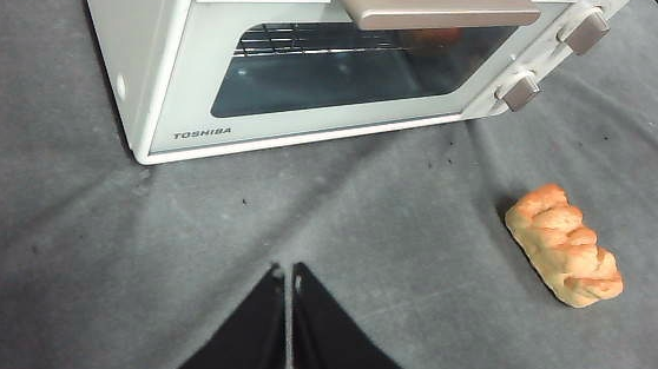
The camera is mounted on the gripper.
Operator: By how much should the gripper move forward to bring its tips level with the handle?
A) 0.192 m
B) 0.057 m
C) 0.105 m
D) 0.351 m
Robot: A
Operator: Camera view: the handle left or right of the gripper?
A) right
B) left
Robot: A
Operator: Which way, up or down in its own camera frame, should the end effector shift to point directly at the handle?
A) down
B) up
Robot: B
